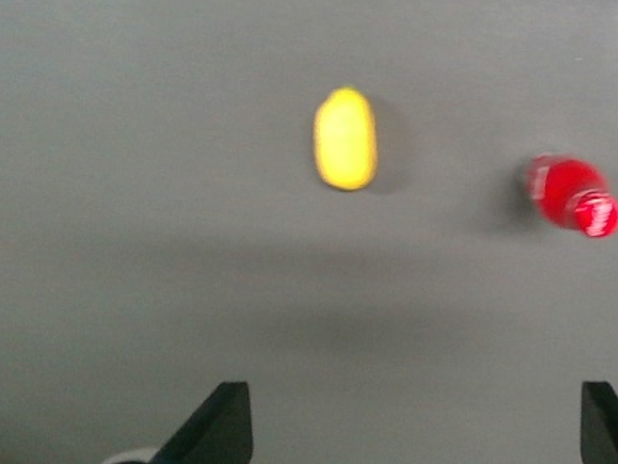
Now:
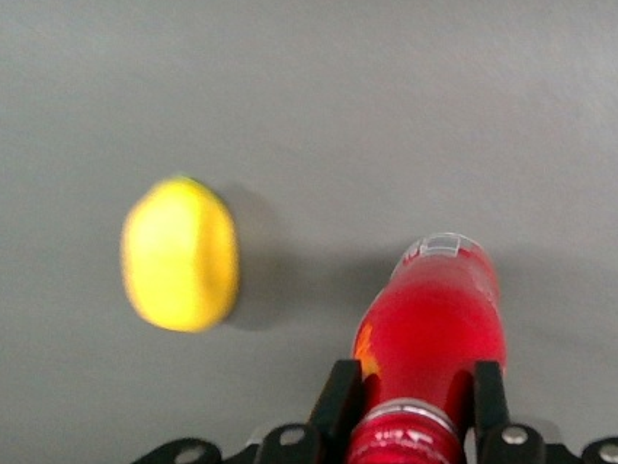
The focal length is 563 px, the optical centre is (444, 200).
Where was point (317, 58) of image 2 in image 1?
[432, 11]
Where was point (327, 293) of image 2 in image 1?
[435, 169]
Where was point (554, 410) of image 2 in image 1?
[580, 246]
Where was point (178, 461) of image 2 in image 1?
on the gripper
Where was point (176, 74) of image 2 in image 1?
[334, 19]
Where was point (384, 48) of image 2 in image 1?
[477, 5]
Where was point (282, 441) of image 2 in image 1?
on the gripper
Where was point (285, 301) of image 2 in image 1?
[406, 175]
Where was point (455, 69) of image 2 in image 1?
[524, 20]
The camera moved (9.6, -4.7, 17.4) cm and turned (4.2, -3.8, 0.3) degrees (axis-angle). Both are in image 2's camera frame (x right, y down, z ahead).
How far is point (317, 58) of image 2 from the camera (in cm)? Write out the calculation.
Same point in image 1: (432, 11)
Lens distortion: small
Corrected for the turn = (432, 11) rotated by (-4.2, 3.8, -0.3) degrees = (468, 56)
Disparity in x = 468 - 317 = 151 px
Pixels from centre = 468 - 444 = 24 px
Depth = (focal length * move right - pixels from centre * move ahead) / disparity = (563 * 9.6 - 24 * 17.4) / 151 = (5404.8 - 417.6) / 151 = 4987.2 / 151 = 33.0 cm
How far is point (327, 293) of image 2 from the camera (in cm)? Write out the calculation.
Same point in image 1: (435, 169)
Lens distortion: small
Corrected for the turn = (435, 169) rotated by (-4.2, 3.8, -0.3) degrees = (472, 210)
Disparity in x = 472 - 327 = 145 px
Pixels from centre = 472 - 444 = 28 px
Depth = (focal length * move right - pixels from centre * move ahead) / disparity = (563 * 9.6 - 28 * 17.4) / 145 = (5404.8 - 487.2) / 145 = 4917.6 / 145 = 33.9 cm
